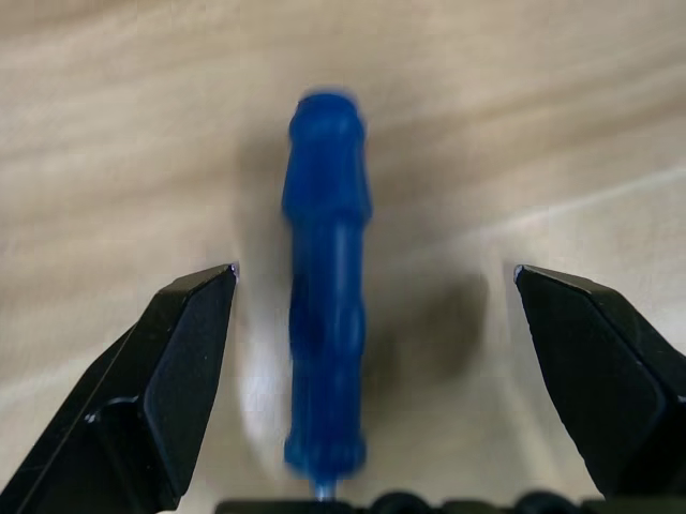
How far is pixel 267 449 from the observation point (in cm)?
10.4

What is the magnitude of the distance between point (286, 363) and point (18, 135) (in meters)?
0.098

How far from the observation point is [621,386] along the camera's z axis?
2.67 inches

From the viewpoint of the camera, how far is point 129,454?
2.42 inches

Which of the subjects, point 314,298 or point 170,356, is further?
point 314,298

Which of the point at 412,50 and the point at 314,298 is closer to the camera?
the point at 314,298

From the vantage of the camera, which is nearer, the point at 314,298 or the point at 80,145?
the point at 314,298

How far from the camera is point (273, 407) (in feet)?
0.348

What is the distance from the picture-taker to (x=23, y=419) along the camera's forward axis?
0.103 metres

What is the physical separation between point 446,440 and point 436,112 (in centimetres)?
9.1

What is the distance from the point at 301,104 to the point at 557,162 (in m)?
0.077

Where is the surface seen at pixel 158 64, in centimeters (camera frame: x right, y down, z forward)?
(-5.4, -5.7, 12.2)

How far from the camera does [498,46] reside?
129mm

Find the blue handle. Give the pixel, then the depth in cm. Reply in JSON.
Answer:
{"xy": [326, 332], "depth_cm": 9.2}

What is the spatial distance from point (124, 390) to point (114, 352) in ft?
0.037

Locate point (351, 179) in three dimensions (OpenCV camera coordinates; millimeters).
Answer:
(2, -18, 97)

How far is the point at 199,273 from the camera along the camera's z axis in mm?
91

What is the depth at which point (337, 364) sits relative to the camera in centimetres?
9.2
